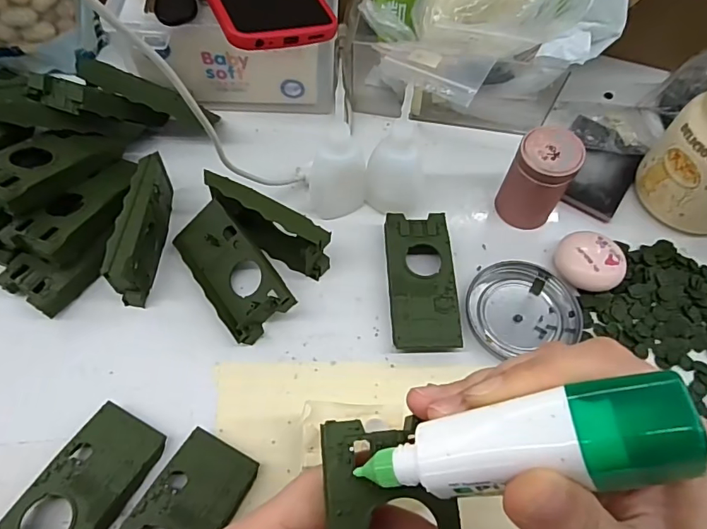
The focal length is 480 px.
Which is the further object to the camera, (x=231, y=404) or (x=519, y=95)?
(x=519, y=95)

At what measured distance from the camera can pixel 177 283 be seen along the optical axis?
35.4cm

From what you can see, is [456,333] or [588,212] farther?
[588,212]

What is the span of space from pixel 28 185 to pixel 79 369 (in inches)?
5.03

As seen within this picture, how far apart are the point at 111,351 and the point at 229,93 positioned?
0.24m

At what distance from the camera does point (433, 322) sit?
12.84 inches

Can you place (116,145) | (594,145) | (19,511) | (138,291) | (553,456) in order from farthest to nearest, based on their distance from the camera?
(594,145)
(116,145)
(138,291)
(19,511)
(553,456)

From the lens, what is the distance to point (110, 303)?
13.55 inches

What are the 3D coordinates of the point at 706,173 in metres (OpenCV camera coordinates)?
(0.249, -0.064, 0.341)

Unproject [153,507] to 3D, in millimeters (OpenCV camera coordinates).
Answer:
(-108, 132, 259)

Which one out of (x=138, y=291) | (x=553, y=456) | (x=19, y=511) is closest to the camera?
(x=553, y=456)

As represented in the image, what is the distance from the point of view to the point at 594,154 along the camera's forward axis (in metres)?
0.43

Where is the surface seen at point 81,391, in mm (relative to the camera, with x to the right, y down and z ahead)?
(-173, 81, 306)

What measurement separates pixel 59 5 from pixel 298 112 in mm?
227

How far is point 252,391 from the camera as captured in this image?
311mm

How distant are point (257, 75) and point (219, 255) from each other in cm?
16.7

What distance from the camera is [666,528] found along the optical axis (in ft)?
0.48

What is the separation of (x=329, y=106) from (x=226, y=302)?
0.21 metres

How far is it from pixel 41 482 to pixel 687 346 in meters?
0.42

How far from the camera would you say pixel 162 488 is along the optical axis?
26.4 centimetres

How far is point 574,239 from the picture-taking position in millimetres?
361

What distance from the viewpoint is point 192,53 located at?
0.40 metres

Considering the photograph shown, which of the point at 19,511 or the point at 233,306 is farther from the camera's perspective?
the point at 233,306
